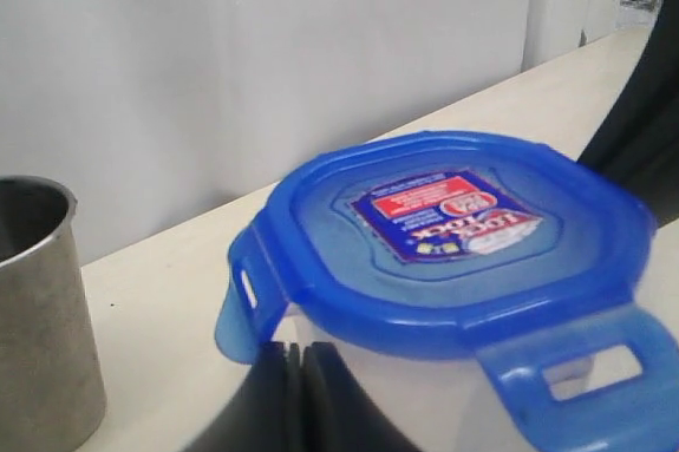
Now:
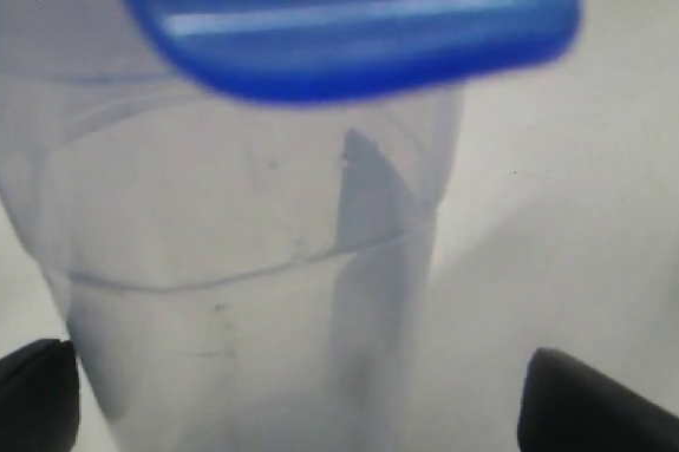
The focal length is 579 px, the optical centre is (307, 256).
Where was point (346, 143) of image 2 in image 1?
hidden
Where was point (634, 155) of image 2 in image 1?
[676, 251]
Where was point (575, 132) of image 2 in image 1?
hidden
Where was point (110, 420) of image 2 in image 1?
out of view
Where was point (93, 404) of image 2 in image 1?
out of view
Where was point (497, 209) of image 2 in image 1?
hidden
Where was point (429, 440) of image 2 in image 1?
out of view
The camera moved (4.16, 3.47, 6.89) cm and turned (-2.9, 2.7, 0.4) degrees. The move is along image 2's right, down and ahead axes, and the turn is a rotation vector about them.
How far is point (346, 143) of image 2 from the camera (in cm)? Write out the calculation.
Match in image 1: hidden, so can't triangulate
Depth ≈ 38.2 cm
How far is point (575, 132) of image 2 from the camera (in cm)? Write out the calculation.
Match in image 1: hidden, so can't triangulate
Depth ≈ 38.4 cm
